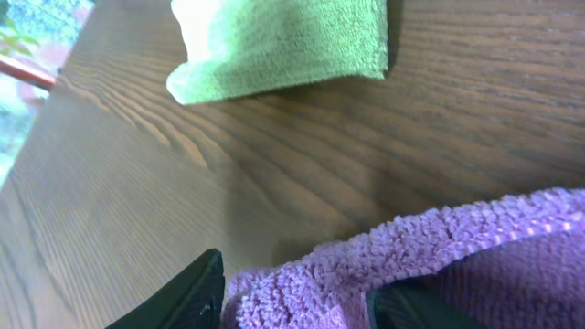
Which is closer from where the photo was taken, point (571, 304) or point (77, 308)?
point (571, 304)

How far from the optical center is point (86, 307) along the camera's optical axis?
0.886 feet

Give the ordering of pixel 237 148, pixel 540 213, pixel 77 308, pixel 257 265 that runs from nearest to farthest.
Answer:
pixel 540 213
pixel 257 265
pixel 237 148
pixel 77 308

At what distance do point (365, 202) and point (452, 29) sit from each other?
0.102 m

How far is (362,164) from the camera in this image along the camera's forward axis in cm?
16.1

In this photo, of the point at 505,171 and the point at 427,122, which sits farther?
the point at 427,122

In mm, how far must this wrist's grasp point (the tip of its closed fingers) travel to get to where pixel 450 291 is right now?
56

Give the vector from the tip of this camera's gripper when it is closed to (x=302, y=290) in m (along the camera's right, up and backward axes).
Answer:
(0.004, -0.002, 0.010)

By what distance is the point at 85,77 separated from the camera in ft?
1.506

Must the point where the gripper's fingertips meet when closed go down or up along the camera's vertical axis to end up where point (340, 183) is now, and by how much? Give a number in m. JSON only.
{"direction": "up", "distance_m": 0.024}

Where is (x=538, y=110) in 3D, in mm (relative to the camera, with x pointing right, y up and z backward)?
(105, 22, -124)

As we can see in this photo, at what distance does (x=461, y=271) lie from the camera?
0.099m

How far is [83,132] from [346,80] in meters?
0.379

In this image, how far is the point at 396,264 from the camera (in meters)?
0.081

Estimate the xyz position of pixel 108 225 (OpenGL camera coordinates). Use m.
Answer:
(-0.180, -0.061, -0.291)

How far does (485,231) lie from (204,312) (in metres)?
0.082

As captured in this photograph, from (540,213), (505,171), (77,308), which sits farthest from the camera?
(77,308)

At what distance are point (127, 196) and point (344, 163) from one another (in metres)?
0.224

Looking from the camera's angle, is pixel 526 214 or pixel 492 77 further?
pixel 492 77

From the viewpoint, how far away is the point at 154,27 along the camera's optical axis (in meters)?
0.367

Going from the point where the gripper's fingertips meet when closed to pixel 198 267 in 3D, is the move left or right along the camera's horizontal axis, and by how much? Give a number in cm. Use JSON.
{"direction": "left", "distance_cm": 2.5}

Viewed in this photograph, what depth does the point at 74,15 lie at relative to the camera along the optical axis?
2.240 feet

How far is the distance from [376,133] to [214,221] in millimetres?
126

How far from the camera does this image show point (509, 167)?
4.88 inches

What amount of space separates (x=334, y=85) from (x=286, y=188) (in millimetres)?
72

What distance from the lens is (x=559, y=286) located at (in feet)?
0.297

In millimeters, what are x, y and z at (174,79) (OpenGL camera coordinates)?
(-85, 61, -218)
